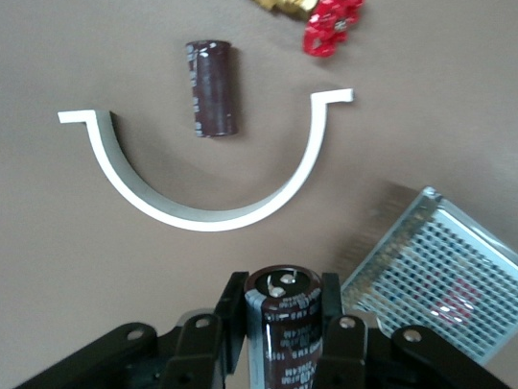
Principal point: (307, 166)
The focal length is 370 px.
Query: quick one: x, y, z of the red valve from the camera in centimeters? axes x forward, y left, z up.
Result: (21.2, -1.6, 8.7)
Query: Measured from the camera, what are the coordinates of the brown cylindrical electrolytic capacitor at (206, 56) along x forward, y left, z up? Please use centimeters.
Result: (23.6, 6.4, 7.0)
